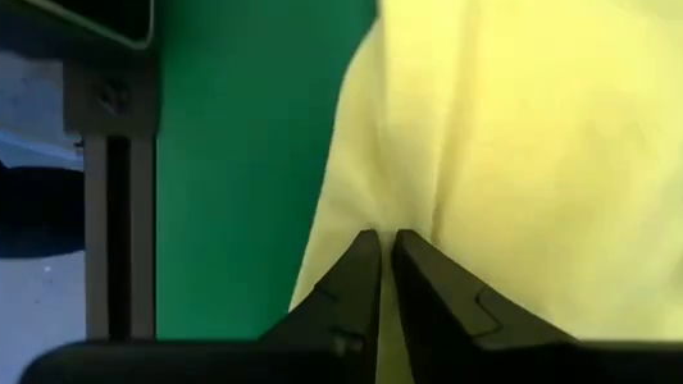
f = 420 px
The distance from the camera to pixel (x=532, y=64) comes out to 11 cm.
The distance from the camera to pixel (x=578, y=87) comes out to 11 cm.
Pixel (x=473, y=236) lies at a distance from pixel (x=578, y=87) of about 5 cm.
Pixel (x=214, y=332) sits 11 cm from the camera.
